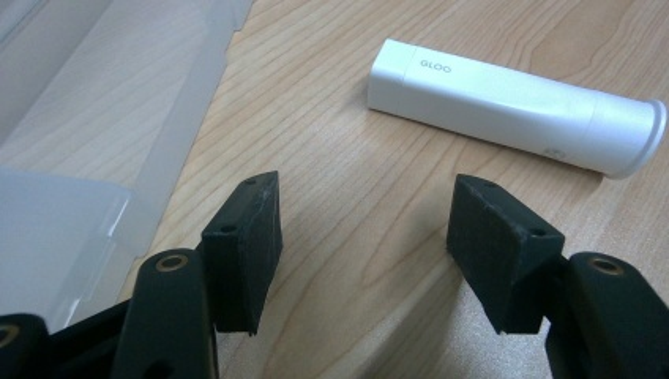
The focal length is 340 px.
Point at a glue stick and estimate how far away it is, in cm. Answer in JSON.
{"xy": [513, 106], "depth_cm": 11.1}
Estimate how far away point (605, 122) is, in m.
0.104
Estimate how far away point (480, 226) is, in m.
0.079
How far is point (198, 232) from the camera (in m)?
0.108
